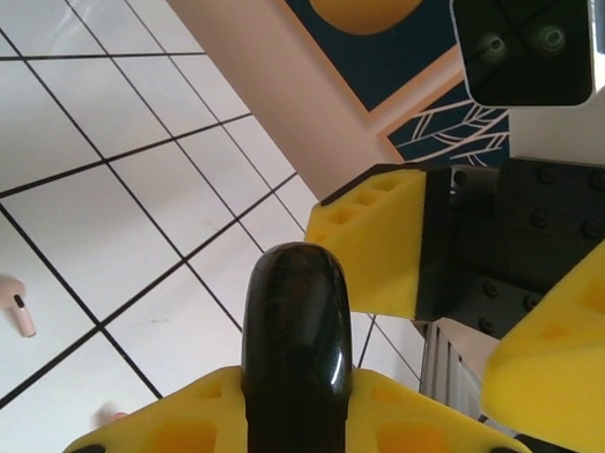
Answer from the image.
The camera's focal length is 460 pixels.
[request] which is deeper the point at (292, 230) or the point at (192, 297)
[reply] Looks like the point at (292, 230).
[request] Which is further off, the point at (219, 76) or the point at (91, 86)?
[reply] Probably the point at (219, 76).
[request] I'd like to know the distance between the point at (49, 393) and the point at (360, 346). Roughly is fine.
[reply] roughly 34 cm
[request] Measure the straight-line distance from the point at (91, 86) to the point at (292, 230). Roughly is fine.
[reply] They're about 25 cm apart.
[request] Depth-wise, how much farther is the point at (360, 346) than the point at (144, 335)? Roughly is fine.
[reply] Just about 21 cm.
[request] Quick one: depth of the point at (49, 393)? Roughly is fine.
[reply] It's about 23 cm away.
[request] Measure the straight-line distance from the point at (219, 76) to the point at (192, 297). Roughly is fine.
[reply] Around 35 cm.
